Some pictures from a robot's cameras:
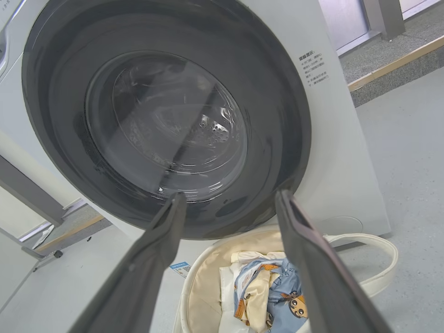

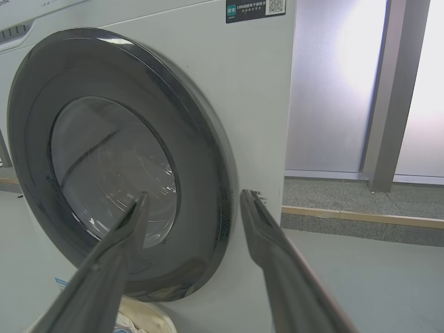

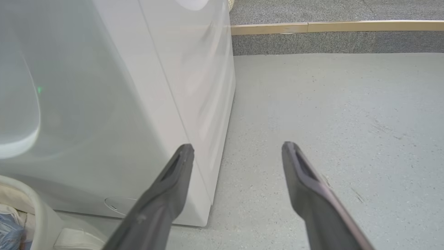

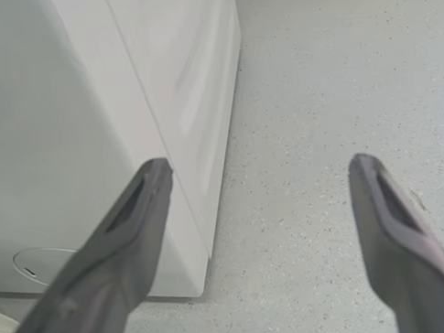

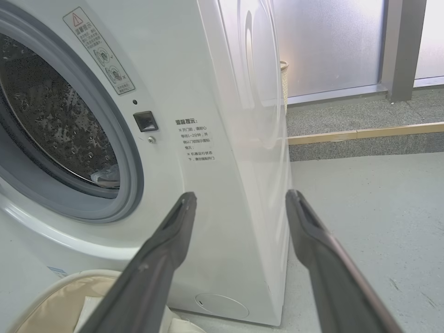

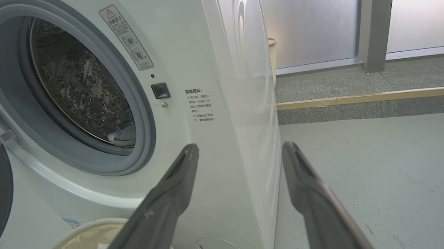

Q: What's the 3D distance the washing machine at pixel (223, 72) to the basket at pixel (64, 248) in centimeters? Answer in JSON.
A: {"result_cm": 52.9}
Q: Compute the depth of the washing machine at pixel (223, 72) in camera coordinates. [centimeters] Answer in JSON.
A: {"result_cm": 25.2}
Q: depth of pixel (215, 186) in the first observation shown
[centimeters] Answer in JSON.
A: {"result_cm": 48.9}
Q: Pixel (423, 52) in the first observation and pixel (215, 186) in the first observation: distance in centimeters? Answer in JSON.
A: {"result_cm": 98.4}
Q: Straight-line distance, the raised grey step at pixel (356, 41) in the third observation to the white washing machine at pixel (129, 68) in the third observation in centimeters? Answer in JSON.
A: {"result_cm": 81.9}
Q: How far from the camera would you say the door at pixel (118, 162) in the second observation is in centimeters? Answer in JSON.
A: {"result_cm": 43.4}
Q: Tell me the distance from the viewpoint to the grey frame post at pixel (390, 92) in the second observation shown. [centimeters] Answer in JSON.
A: {"result_cm": 99.9}
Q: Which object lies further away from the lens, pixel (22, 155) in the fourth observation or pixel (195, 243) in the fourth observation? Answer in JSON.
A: {"result": "pixel (195, 243) in the fourth observation"}
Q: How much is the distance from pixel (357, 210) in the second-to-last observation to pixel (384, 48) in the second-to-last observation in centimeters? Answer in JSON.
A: {"result_cm": 72.5}
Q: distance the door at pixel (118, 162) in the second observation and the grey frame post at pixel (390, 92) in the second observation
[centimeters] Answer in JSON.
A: {"result_cm": 110.2}
